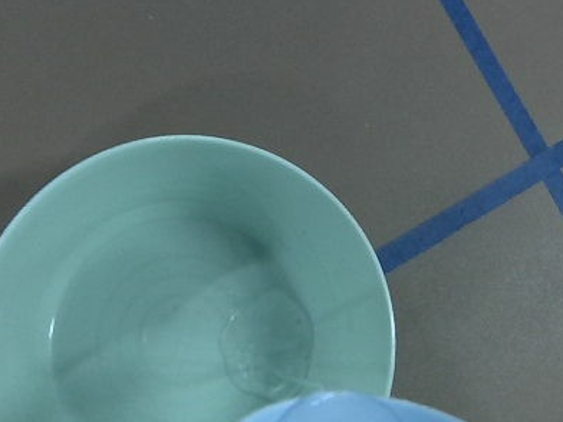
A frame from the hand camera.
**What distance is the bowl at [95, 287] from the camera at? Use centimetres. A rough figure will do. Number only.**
22

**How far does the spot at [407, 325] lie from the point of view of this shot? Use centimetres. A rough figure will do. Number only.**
25

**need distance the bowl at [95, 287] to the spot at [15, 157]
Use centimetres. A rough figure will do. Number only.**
5

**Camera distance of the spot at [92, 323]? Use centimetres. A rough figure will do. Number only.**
22

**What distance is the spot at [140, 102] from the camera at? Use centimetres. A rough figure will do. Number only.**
24

